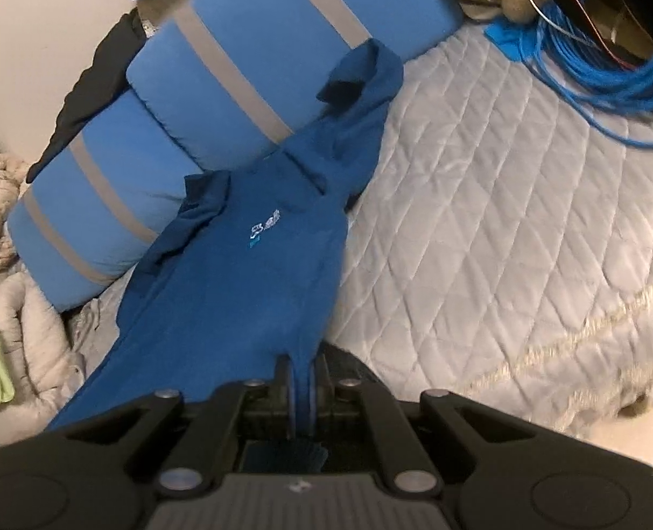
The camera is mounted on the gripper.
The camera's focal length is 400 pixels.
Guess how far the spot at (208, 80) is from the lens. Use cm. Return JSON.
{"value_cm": 62.3}
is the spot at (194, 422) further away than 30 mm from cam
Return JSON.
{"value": true}
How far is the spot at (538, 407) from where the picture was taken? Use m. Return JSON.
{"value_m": 0.293}
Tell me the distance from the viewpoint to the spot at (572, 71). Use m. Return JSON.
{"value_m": 0.369}
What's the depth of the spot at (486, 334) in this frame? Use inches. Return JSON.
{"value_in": 12.6}
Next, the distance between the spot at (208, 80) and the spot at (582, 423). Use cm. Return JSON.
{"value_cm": 73.1}
